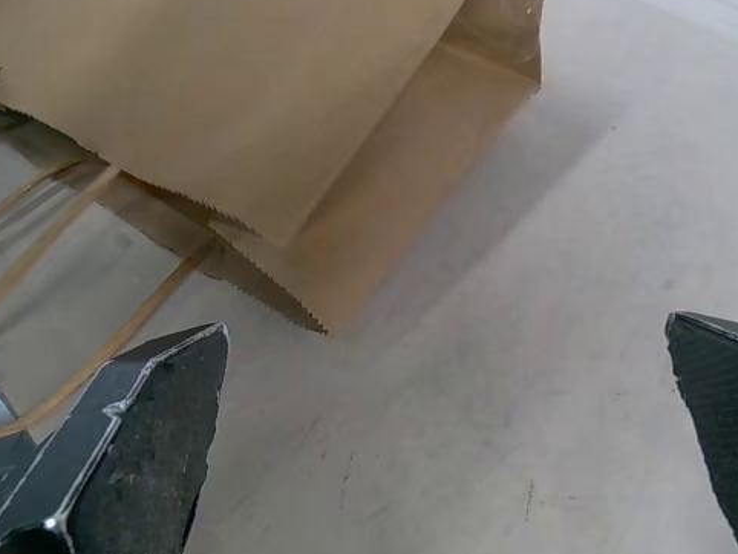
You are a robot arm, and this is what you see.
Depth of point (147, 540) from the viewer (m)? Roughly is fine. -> 0.07
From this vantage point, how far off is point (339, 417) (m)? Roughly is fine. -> 0.16
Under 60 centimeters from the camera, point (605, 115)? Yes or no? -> yes
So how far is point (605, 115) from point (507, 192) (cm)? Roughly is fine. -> 6
